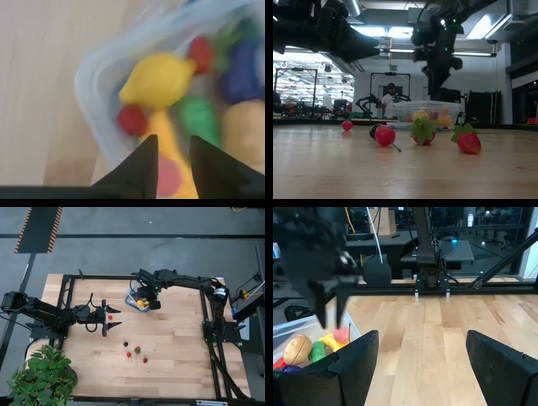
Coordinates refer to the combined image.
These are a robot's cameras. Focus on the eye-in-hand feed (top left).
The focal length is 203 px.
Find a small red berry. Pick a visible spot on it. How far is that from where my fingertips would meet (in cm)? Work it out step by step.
Where the fingertips would meet: pixel (169, 146), depth: about 10.9 cm
Small red berry: pixel (132, 119), depth: about 16.7 cm
Forward = object depth - fingertip depth = 16.7 - 10.9 = 5.8 cm
Right of the fingertips: about -2.5 cm
Down from the fingertips: about -1.2 cm
Straight-line distance = sqrt(forward^2 + right^2 + down^2) = sqrt(5.8^2 + (-2.5)^2 + (-1.2)^2) = 6.4 cm
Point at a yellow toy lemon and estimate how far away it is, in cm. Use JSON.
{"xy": [157, 80], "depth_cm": 15.5}
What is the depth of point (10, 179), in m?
0.20
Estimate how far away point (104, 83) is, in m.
0.20
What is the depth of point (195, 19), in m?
0.19
